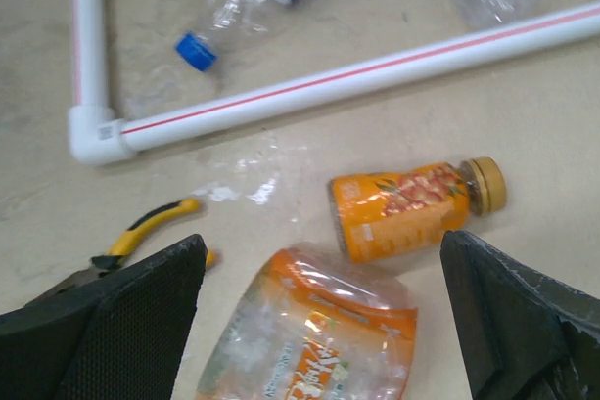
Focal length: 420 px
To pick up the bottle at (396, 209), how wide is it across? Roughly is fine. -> 5cm
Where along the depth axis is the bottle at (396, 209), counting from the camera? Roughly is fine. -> 27cm
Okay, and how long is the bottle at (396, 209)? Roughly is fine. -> 12cm
